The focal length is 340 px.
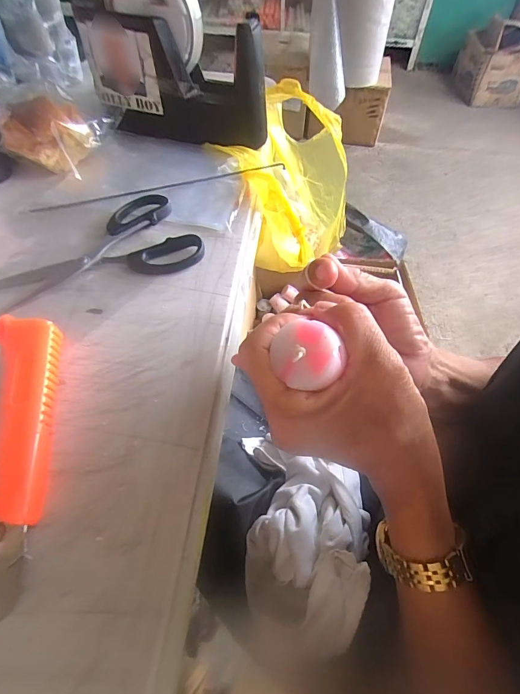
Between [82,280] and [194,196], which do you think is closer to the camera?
[82,280]

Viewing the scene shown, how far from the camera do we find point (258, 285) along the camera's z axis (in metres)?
0.838

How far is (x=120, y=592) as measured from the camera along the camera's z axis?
0.165m

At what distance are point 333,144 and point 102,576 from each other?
47.4 centimetres

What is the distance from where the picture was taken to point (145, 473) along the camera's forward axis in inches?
7.79

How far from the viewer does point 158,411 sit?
21.9cm

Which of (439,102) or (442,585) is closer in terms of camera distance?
(442,585)

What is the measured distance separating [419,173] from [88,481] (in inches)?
77.30

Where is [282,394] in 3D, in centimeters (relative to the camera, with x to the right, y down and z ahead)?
(1.1, 2.3, 15.7)

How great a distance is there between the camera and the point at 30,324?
22.8 centimetres

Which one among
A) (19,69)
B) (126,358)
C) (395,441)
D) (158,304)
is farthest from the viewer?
(19,69)

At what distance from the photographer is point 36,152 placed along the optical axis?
349mm

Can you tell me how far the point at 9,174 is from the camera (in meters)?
0.364

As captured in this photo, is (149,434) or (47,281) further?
(47,281)

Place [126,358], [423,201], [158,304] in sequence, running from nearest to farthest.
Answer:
[126,358], [158,304], [423,201]

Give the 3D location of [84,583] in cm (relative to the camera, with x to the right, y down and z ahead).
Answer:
(-8.6, 11.7, 16.7)

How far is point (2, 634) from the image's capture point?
0.155 metres

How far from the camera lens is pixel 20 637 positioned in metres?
0.155

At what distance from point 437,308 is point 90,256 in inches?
47.65

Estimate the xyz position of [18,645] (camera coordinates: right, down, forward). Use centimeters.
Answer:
(-10.9, 13.6, 15.3)

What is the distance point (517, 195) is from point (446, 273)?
704mm

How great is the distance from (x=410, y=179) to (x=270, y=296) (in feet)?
4.074

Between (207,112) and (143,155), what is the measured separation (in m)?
0.082
